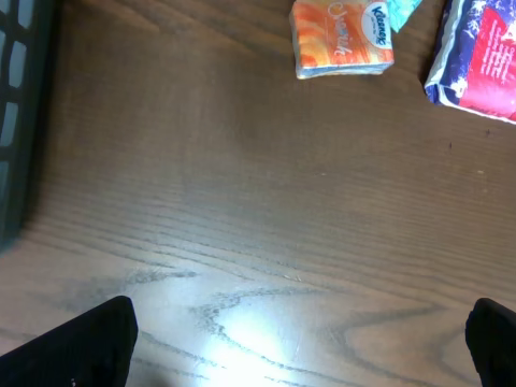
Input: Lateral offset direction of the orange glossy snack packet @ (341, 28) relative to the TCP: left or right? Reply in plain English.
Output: The side of the gripper that the orange glossy snack packet @ (341, 28) is on is the right.
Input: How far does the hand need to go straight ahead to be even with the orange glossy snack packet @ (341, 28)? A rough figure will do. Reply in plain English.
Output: In the gripper's forward direction, the gap from the tips to the orange glossy snack packet @ (341, 28) measures 21 cm.
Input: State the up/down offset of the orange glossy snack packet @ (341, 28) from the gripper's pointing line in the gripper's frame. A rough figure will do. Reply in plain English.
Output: The TCP, moving up or down in the tool frame to center on the orange glossy snack packet @ (341, 28), needs to go 7 cm up.
